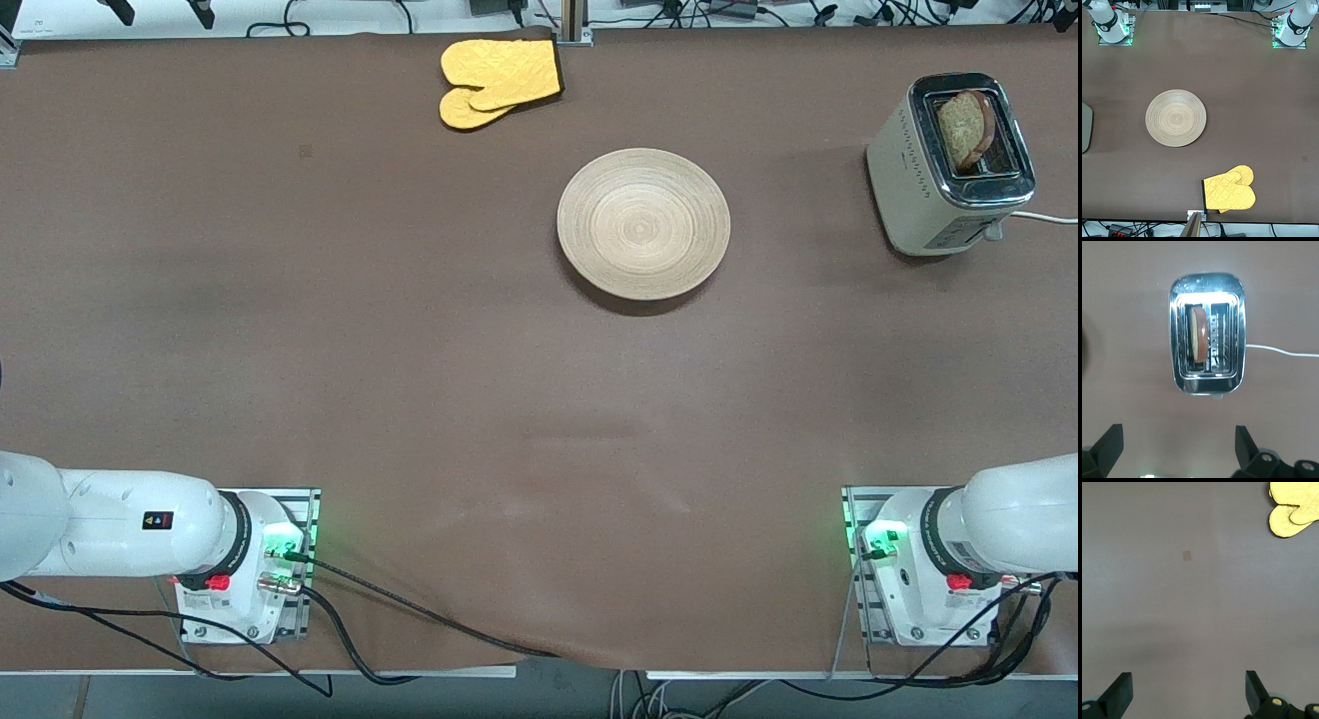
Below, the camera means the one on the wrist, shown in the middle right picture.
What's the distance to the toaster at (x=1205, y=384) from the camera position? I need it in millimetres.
406 mm

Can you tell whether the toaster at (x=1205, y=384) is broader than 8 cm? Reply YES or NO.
YES

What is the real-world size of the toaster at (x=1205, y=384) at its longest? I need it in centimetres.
24.8 cm

